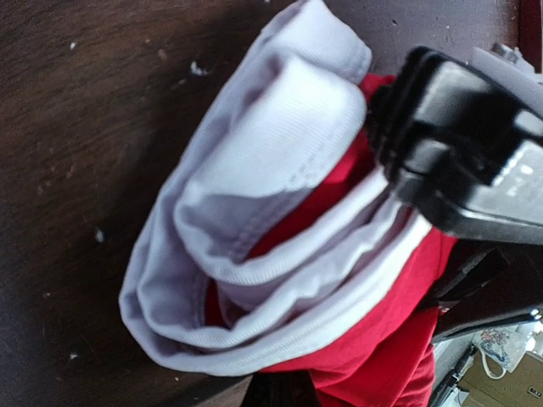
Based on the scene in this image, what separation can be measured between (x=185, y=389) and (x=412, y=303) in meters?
0.09

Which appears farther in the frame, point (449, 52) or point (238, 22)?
point (449, 52)

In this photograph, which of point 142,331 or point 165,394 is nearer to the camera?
point 142,331

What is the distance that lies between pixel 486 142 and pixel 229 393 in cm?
10.8

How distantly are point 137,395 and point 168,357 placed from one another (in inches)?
1.50

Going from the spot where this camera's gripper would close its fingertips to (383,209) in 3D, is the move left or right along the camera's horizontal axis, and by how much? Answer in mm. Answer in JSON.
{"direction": "right", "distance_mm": 20}

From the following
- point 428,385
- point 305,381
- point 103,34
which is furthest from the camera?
point 428,385

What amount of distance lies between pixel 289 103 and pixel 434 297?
11.4 cm

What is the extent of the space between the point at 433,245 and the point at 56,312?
11.4 cm

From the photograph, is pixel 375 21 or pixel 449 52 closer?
pixel 375 21

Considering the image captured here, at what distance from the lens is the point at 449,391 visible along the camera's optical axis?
0.55 metres

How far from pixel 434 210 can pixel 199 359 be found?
5.1cm

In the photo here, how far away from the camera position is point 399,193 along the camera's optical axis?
0.04m

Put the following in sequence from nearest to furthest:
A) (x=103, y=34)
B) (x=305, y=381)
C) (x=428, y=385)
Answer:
(x=103, y=34) < (x=305, y=381) < (x=428, y=385)

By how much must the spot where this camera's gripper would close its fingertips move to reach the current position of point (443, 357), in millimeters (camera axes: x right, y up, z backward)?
(236, -158, -236)

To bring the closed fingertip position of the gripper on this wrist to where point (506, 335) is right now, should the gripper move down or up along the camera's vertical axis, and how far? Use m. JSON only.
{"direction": "down", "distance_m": 0.244}

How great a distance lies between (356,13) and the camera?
7.0cm

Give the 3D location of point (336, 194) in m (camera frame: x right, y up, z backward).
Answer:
(0.011, 0.003, -0.052)

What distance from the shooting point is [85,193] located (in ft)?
0.15

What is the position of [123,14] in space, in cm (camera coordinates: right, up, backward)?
(-3.0, 3.8, -4.0)

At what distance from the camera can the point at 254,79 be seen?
0.147 ft

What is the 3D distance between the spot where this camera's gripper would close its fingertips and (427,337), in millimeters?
59

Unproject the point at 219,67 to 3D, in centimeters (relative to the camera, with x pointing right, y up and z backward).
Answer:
(-1.3, 3.1, -5.5)

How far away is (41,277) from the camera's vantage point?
0.148 feet

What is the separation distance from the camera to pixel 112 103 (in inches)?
1.78

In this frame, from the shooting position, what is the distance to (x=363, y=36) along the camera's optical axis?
7.5cm

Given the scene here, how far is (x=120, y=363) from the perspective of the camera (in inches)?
2.42
